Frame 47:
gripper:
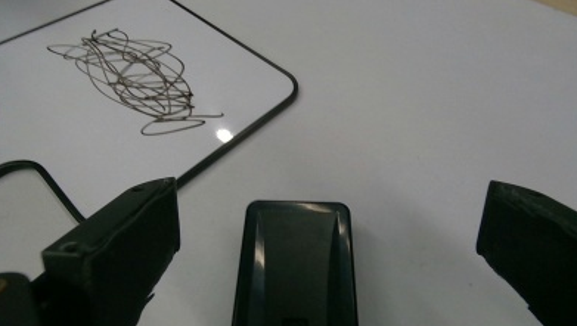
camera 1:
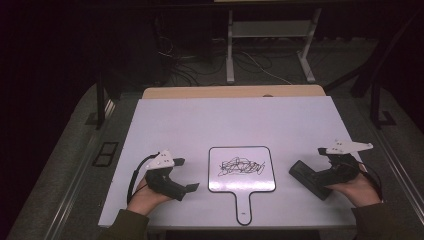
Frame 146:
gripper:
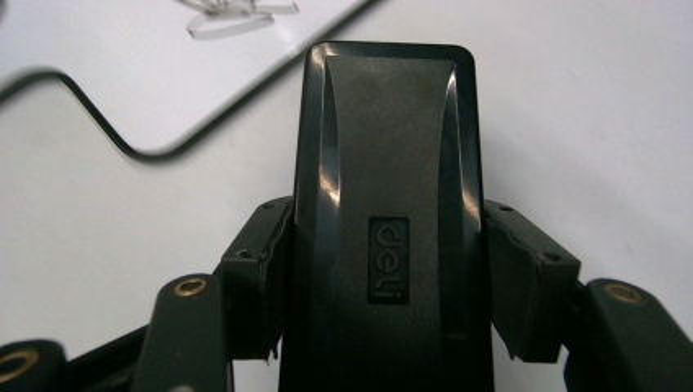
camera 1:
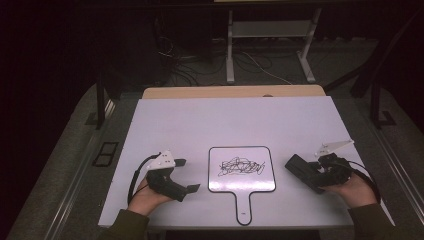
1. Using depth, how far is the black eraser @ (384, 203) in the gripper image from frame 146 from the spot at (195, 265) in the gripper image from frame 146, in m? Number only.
0.094
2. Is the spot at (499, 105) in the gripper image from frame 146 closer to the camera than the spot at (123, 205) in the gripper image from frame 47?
No
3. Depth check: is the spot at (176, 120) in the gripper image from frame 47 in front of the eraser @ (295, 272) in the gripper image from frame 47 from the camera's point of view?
No
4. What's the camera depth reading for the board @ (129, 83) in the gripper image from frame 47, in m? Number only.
0.231
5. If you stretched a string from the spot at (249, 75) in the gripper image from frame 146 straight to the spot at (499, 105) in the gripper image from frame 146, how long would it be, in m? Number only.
0.112
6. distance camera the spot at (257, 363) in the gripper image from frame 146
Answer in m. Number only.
0.115
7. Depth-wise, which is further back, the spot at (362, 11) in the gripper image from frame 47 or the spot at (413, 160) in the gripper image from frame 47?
spot at (362, 11) in the gripper image from frame 47
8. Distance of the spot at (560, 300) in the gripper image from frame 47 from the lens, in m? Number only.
0.066
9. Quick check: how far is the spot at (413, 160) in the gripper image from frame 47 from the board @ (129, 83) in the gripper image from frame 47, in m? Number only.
0.202
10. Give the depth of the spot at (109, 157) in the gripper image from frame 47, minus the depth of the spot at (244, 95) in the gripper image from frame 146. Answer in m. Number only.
0.035
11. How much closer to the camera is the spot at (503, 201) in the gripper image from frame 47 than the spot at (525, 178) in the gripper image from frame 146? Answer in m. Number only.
0.064
